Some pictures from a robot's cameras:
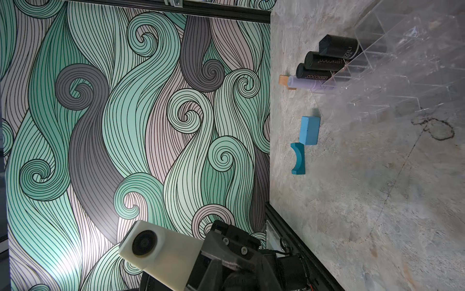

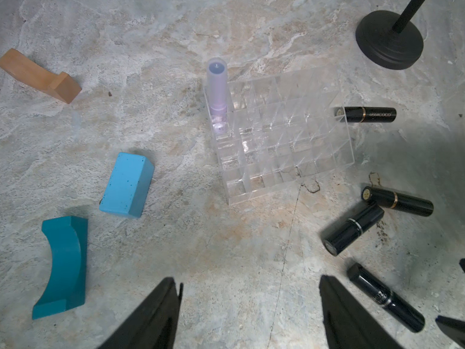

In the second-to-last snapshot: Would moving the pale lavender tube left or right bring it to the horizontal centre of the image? left
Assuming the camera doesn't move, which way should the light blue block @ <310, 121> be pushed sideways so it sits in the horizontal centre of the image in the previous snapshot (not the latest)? left
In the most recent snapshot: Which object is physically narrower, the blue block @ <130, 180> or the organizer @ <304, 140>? the blue block
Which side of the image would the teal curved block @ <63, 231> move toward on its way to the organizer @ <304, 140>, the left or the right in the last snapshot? right
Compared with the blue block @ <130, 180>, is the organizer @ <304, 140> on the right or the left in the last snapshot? right
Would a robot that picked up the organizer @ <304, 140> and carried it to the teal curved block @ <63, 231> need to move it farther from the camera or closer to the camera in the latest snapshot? closer
